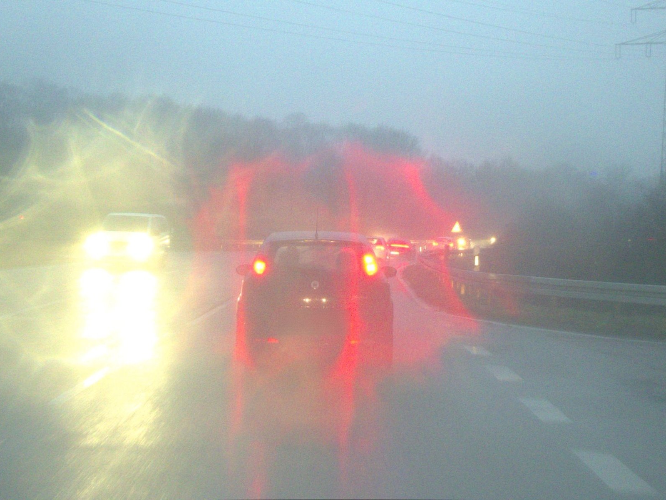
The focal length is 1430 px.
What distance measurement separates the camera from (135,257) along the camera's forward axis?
155 ft

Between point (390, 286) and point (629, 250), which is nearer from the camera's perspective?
point (390, 286)

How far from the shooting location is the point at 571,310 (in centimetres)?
2470

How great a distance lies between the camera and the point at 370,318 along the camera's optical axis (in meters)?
13.7

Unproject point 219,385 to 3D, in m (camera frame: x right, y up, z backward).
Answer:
(-1.07, -1.27, -13.46)

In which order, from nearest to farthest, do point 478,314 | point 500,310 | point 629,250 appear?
point 500,310 < point 478,314 < point 629,250

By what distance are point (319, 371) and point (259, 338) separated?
65 cm

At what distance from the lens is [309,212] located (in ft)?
45.3

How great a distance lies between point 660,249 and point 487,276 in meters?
3.48

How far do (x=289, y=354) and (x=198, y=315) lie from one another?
967 mm

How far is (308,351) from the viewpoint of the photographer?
13.7 meters

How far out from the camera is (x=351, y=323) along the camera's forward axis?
1371 centimetres

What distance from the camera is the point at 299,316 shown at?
13.7 m

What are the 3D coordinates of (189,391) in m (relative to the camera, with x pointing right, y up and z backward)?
(-1.33, -1.30, -13.26)

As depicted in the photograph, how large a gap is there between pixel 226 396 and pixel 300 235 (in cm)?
174

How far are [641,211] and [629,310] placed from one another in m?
8.76

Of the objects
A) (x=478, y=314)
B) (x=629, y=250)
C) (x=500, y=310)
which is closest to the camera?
(x=500, y=310)

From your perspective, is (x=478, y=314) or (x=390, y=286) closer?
(x=390, y=286)

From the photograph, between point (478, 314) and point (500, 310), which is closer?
point (500, 310)

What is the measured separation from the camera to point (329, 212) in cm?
1383

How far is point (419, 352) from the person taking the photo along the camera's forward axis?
13606 millimetres

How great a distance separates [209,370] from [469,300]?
1619 centimetres

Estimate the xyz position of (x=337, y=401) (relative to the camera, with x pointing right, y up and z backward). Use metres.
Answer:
(0.05, -1.45, -13.69)
